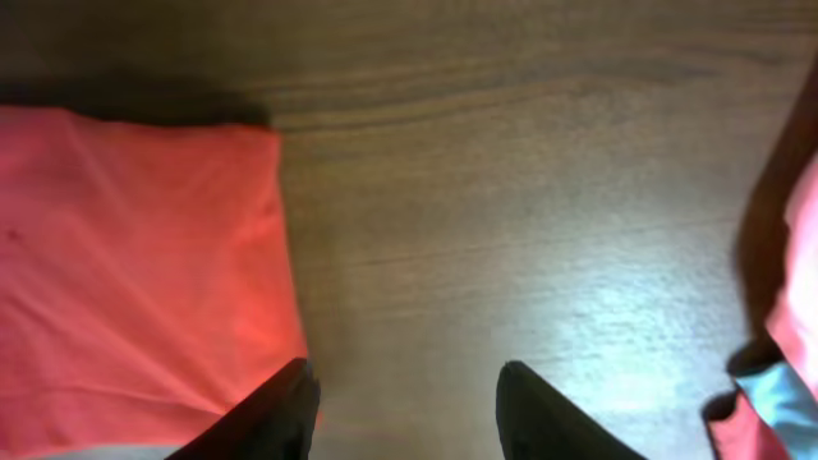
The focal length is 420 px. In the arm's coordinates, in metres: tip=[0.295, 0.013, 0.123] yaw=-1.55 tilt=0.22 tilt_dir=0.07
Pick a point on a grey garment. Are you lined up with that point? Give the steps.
Grey garment: pixel (776, 391)
Spot straight below the gripper: (408, 242)
Error right in the picture ≈ 0.204 m
Error up in the picture ≈ -0.080 m
Picture right, in the arm's axes = (cos(yaw), sin(yaw)) = (cos(-1.55), sin(-1.55)) = (0.021, -1.000)
Picture up, in the arm's axes = (-sin(yaw), cos(yaw)) = (1.000, 0.021)
Move = error right · picture right + error up · picture up = 0.204 · (0.021, -1.000) + (-0.080) · (1.000, 0.021) = (-0.076, -0.206) m
New position = tip + move = (0.295, 0.013) + (-0.076, -0.206) = (0.219, -0.193) m
Distance to move = √((-0.076)² + (-0.206)²) = 0.220 m
Lined up (within 0.02 m)? 0.220 ≥ 0.02, so no
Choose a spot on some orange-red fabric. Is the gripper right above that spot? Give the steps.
Orange-red fabric: pixel (151, 327)
Spot straight below the gripper: (408, 242)
Error right in the picture ≈ -0.131 m
Error up in the picture ≈ -0.040 m
Picture right, in the arm's axes = (cos(yaw), sin(yaw)) = (cos(-1.55), sin(-1.55)) = (0.021, -1.000)
Picture up, in the arm's axes = (-sin(yaw), cos(yaw)) = (1.000, 0.021)
Move = error right · picture right + error up · picture up = -0.131 · (0.021, -1.000) + (-0.040) · (1.000, 0.021) = (-0.043, 0.130) m
New position = tip + move = (0.295, 0.013) + (-0.043, 0.130) = (0.252, 0.143) m
Distance to move = √((-0.043)² + 0.130²) = 0.137 m
Lined up (within 0.02 m)? 0.137 ≥ 0.02, so no
